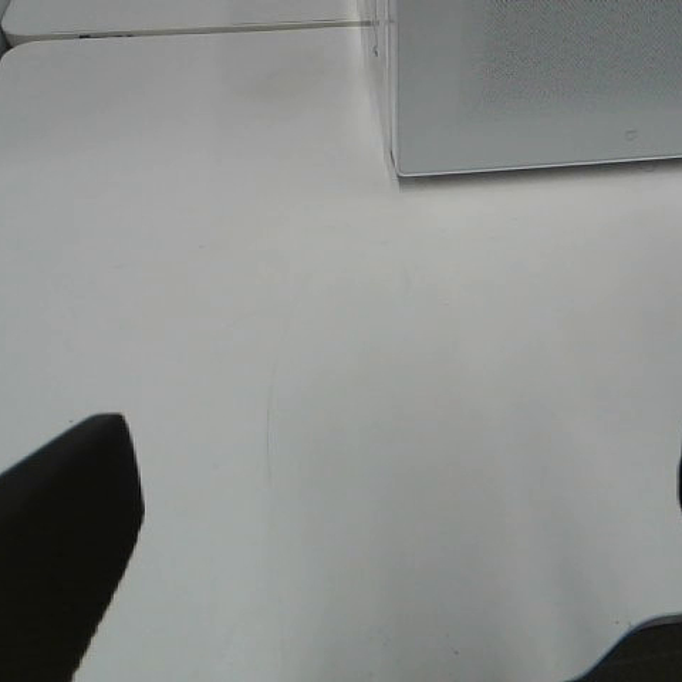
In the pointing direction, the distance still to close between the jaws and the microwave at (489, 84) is 0.40 m.
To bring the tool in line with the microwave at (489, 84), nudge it right.
